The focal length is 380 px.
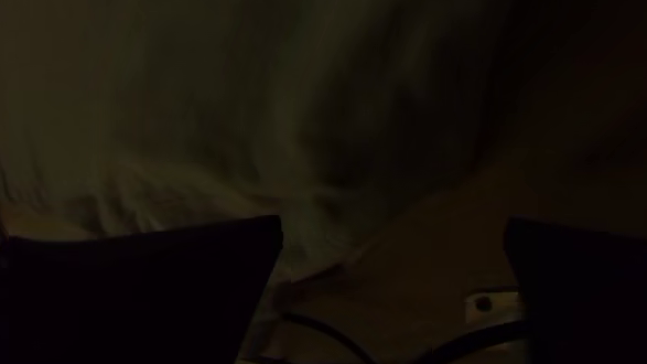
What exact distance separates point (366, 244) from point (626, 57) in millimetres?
115

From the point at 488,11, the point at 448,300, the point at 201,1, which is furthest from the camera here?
the point at 448,300

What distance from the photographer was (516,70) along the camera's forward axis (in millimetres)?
94

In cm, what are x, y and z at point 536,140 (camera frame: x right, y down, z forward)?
(6.6, -1.2, 10.5)

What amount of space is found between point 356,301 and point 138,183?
0.12 m

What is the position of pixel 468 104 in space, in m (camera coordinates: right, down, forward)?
(0.043, -0.023, 0.104)

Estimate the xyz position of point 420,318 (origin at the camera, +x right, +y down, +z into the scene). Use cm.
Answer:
(4.5, 6.9, 17.7)

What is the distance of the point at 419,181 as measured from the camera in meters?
0.12

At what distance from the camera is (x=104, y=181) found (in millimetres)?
186

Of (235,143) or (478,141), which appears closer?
(478,141)

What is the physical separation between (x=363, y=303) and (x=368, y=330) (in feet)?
0.09

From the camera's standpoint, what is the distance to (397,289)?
167 millimetres

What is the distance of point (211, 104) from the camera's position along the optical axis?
0.434 feet

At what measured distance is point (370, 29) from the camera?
97 mm

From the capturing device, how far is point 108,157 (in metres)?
0.17

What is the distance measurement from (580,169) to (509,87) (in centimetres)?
4.0

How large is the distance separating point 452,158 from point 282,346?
19.3cm

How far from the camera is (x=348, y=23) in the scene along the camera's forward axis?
0.10 metres

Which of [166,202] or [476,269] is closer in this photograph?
[476,269]

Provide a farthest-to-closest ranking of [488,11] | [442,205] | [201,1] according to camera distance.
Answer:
[442,205]
[201,1]
[488,11]

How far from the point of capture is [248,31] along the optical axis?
0.11m

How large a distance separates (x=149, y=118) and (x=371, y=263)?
0.368 ft
